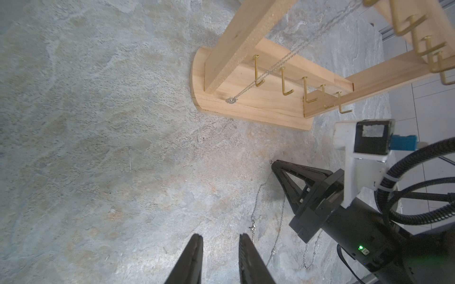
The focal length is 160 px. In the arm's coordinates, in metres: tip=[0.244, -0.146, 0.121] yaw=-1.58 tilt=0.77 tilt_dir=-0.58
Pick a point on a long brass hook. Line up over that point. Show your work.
Long brass hook: at (323, 86)
Spot straight below the gripper: (178, 207)
Gap right in the picture ≈ 0.168 m
Gap up in the picture ≈ 0.147 m
Picture right, in the arm's axes = (cos(yaw), sin(yaw)) = (cos(-1.58), sin(-1.58)) = (-0.009, -1.000)
Picture up, in the arm's axes = (-sin(yaw), cos(yaw)) = (1.000, -0.009)
Move = gap right * picture right + gap up * picture up = 0.168 * (-0.009, -1.000) + 0.147 * (1.000, -0.009) = (0.145, -0.169) m
New position = tip + move = (0.244, -0.146) + (0.145, -0.169) = (0.389, -0.315) m
Distance to move = sqrt(0.145^2 + (-0.169)^2) = 0.223 m
Already lined up (within 0.02 m)? 0.223 >= 0.02, so no
